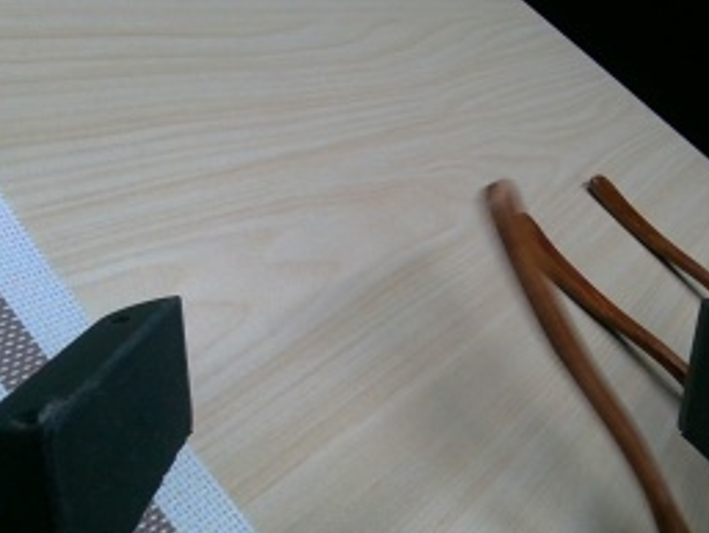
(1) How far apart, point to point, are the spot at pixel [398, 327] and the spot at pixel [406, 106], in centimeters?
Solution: 15.3
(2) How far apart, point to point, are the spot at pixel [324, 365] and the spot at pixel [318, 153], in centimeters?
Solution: 10.6
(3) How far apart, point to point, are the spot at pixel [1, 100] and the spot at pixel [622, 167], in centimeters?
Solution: 34.8
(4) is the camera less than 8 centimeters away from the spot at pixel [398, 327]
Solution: no
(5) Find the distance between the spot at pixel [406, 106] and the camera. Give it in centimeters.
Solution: 31.8
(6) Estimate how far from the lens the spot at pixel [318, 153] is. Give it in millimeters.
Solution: 254
